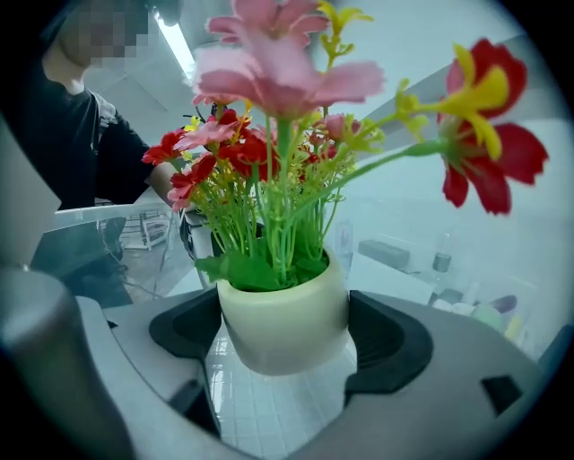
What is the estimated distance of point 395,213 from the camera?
1.916 feet

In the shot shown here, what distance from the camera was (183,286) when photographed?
42.0 cm

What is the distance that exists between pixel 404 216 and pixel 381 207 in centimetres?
16.1

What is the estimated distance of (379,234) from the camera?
693 mm

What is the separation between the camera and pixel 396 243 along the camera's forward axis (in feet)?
1.879

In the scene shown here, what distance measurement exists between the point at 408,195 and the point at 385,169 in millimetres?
215

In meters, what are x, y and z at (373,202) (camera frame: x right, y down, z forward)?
(0.553, -0.150, 0.738)

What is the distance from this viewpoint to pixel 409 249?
497mm

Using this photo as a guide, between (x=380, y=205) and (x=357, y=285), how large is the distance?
0.523 metres

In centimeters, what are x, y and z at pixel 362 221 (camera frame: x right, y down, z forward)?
(54.0, -3.7, 84.8)

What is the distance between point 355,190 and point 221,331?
1.077m

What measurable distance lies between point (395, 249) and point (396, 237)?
61 millimetres

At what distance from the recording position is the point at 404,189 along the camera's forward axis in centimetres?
51.5

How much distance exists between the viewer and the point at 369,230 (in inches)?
31.02

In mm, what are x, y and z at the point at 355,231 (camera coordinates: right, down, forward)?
(527, 32, 924)

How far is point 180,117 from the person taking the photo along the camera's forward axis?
1.944 metres

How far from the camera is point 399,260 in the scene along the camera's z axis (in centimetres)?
53.7

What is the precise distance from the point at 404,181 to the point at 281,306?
0.787 metres
